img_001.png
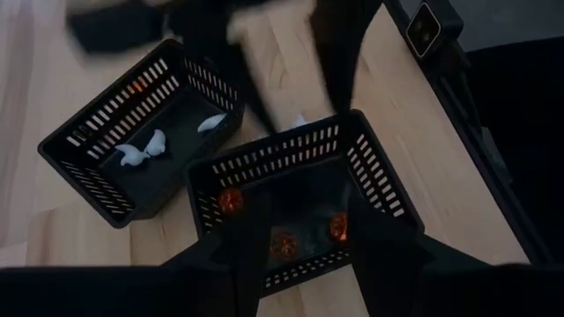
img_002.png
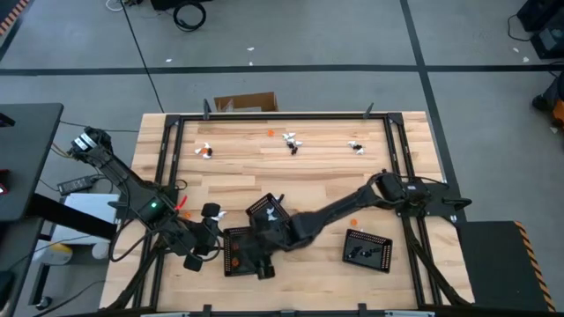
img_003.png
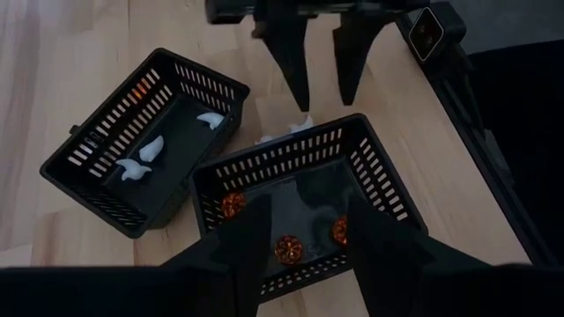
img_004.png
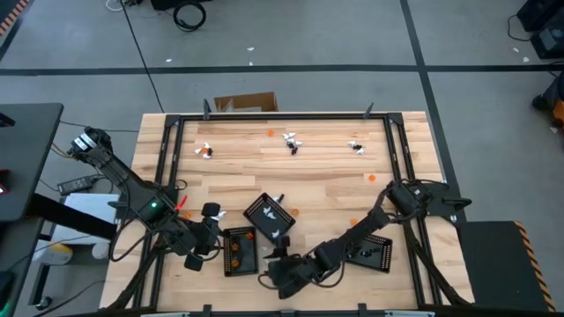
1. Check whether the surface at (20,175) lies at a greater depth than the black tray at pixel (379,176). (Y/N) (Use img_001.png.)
Y.
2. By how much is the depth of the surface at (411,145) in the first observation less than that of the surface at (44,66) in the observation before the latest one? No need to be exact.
6 cm.
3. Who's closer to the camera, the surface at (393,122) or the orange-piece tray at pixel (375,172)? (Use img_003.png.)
The orange-piece tray at pixel (375,172).
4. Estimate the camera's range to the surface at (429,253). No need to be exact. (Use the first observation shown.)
6 cm.
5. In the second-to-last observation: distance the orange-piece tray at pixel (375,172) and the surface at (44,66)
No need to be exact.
40 cm.
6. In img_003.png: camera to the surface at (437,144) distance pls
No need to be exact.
29 cm.
